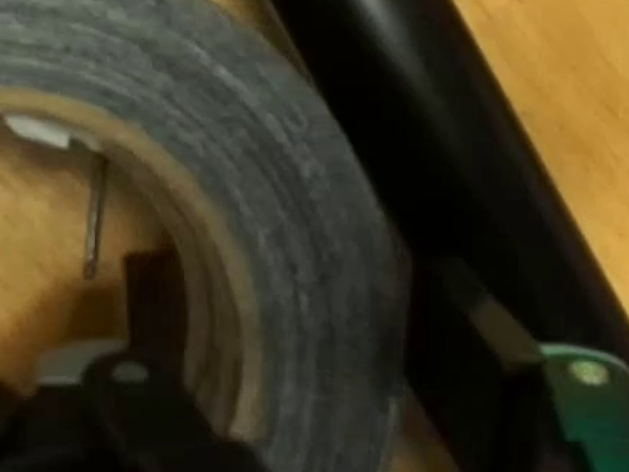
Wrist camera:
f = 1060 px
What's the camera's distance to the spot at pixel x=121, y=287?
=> 21.0 centimetres.
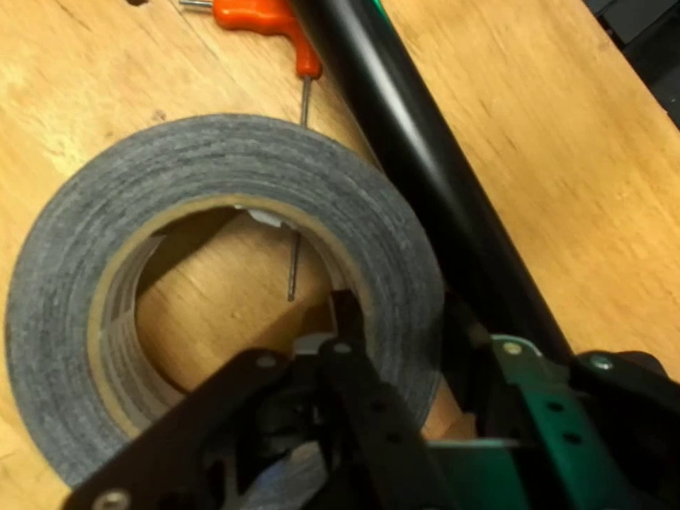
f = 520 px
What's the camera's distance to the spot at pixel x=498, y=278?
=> 18.7 centimetres.
